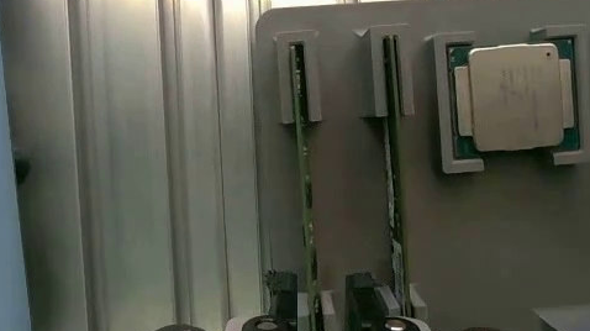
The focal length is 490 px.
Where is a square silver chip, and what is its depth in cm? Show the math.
Pixel: (515, 79)
Opposite edges: (513, 44), (519, 149)
Size in pixels = sqrt((519 - 513)**2 + (149 - 44)**2) = 105 px
Real size ~ 4.3 cm
Distance = focal length * real size / size in pixels = 490 * 4.3 / 105 = 20.1 cm
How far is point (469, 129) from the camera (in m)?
0.200
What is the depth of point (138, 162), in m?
0.217
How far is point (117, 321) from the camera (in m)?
0.218
